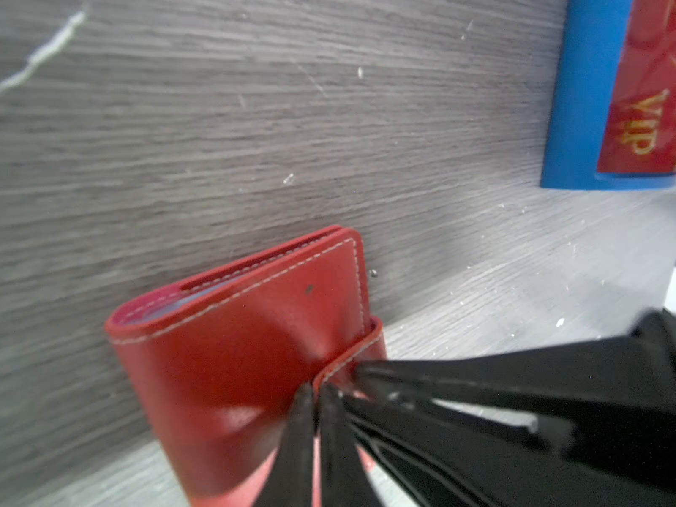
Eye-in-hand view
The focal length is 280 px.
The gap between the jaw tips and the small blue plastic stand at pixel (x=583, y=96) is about 20 cm.
